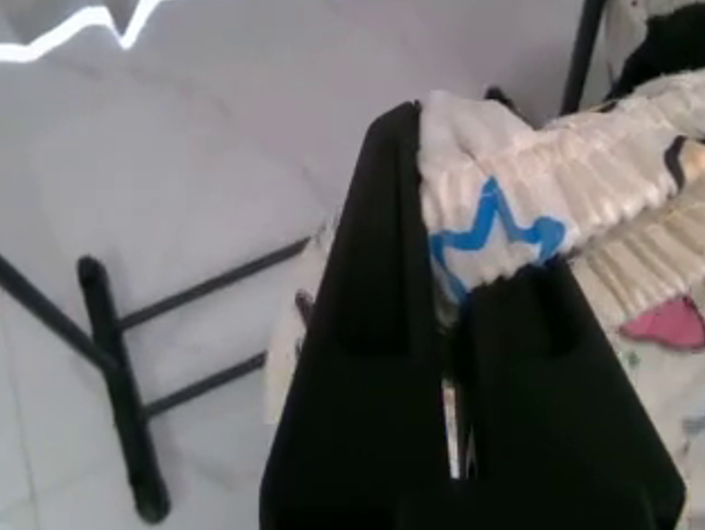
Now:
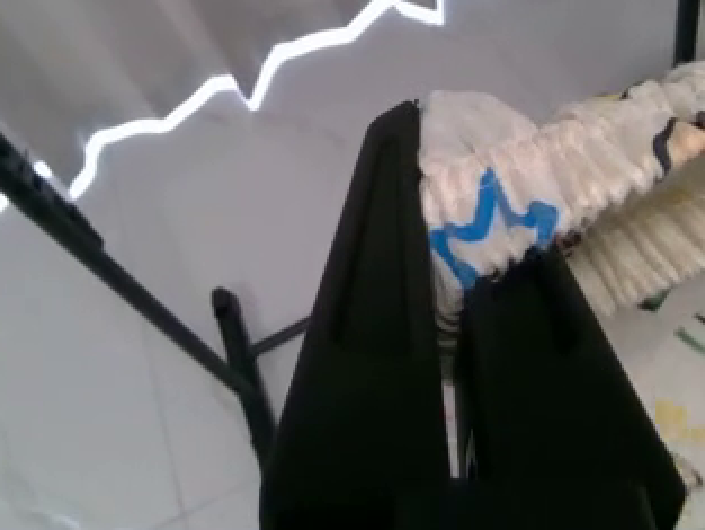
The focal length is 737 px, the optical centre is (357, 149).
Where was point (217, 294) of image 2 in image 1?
[83, 263]
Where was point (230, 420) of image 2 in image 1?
[91, 398]
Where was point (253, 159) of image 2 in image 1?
[129, 116]
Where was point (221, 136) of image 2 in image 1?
[92, 84]
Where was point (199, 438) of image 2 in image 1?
[53, 412]
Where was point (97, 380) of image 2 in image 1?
out of view
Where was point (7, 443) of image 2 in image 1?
out of view
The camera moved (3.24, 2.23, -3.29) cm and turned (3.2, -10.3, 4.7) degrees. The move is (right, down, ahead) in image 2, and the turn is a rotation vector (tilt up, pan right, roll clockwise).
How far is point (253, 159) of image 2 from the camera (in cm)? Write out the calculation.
In image 1: (129, 116)
Lens distortion: small
Without the rotation = (129, 116) rotated by (-3.2, 10.3, -4.7) degrees = (268, 170)
Disparity in x = 268 - 253 = 15 px
Pixels from centre = 268 - 357 = -89 px
Depth = (focal length * move right - pixels from centre * move ahead) / disparity = (737 * 3.24 - (-89) * (-3.29)) / 15 = (2387.88 - 292.81) / 15 = 2095.07 / 15 = 139.7 cm
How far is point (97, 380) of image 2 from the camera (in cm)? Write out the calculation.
In image 1: out of view, so can't triangulate
Depth by eye ~ 118.5 cm
